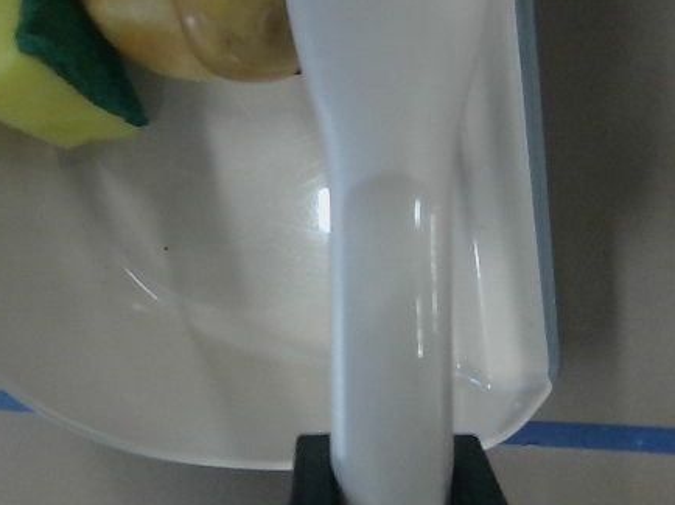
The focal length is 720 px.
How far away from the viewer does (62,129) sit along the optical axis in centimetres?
22.5

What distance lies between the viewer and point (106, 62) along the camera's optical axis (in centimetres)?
21.2

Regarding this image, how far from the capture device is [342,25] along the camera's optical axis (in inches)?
5.28

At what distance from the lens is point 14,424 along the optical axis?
12.34 inches

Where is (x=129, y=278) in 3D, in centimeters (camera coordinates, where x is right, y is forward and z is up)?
(-7.6, 26.4, -1.0)

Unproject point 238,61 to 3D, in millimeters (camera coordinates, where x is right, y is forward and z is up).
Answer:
(-24, 176, 47)

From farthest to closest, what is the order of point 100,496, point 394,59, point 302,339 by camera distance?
point 100,496
point 302,339
point 394,59

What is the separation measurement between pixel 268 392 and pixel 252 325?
0.083 ft

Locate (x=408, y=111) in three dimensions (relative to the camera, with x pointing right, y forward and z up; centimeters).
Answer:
(1.4, 13.7, 2.7)

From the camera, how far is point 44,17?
0.193 metres

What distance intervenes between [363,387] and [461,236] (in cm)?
9.1

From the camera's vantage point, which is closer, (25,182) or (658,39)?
(658,39)

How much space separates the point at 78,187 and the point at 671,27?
19.4 cm

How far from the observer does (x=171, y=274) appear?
0.258 metres

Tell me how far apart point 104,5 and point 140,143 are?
0.057 m

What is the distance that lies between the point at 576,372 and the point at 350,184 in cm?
12.3

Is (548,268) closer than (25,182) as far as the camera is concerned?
Yes

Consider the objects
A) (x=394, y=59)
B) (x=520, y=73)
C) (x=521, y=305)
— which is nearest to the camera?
(x=394, y=59)

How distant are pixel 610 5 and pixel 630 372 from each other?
4.27 inches

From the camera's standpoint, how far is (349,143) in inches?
5.50

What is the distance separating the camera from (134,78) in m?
0.232

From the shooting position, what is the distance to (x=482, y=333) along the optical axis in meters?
0.230

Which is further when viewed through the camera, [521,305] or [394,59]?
[521,305]
